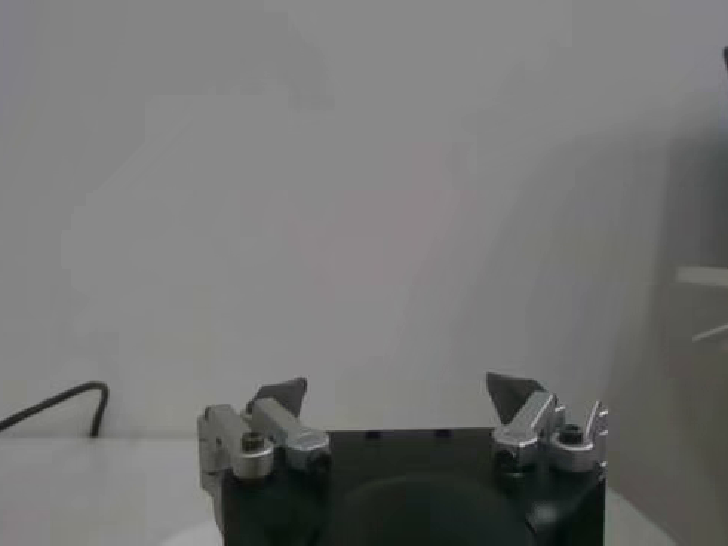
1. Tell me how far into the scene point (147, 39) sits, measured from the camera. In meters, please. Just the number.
0.494
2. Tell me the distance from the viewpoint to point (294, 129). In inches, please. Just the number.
20.5
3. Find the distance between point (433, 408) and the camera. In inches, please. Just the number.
22.2
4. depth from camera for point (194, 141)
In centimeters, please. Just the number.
51.0
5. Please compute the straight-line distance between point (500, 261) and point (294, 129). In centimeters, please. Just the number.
27.1
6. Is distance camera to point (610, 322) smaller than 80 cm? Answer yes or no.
yes
